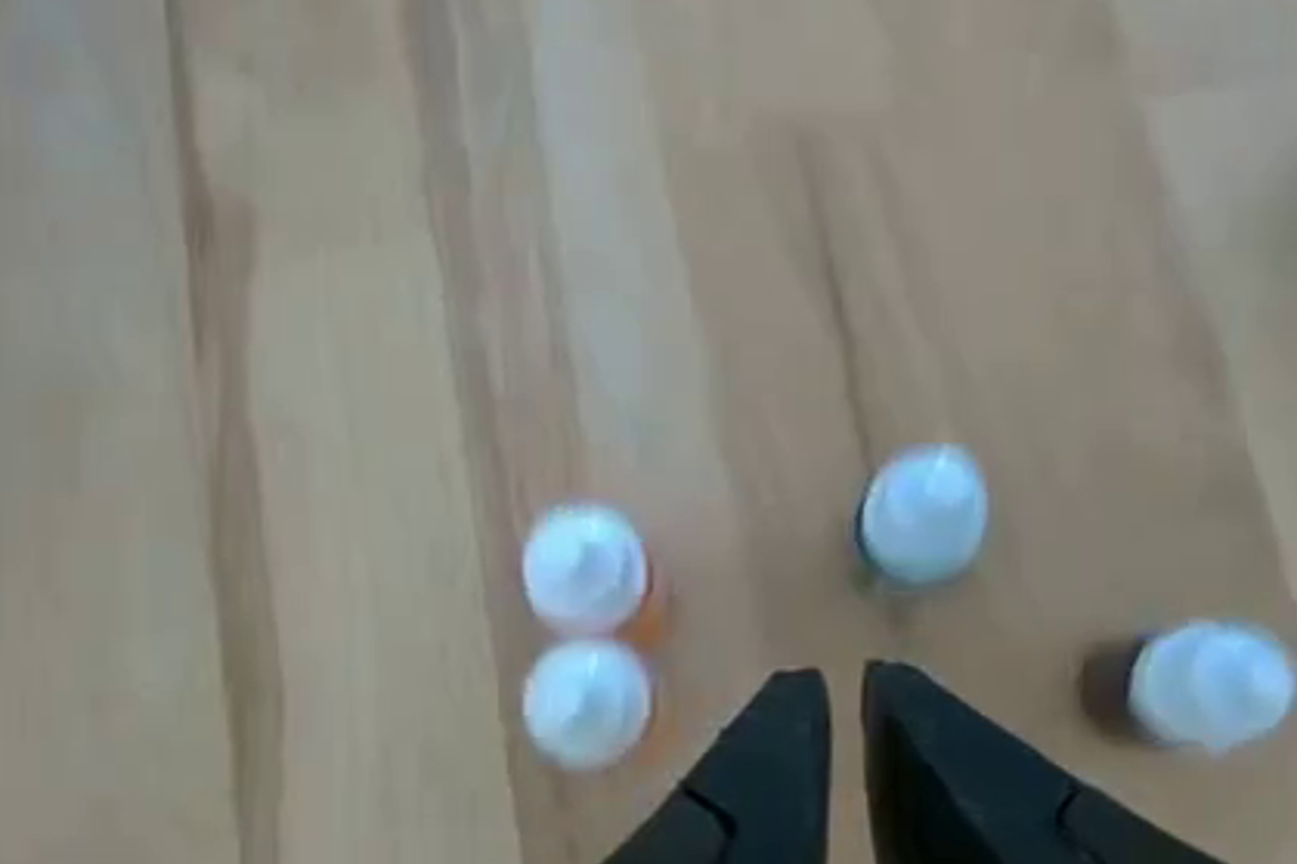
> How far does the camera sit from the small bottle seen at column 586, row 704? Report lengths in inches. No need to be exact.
It's 5 in away.
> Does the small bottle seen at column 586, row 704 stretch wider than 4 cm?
No
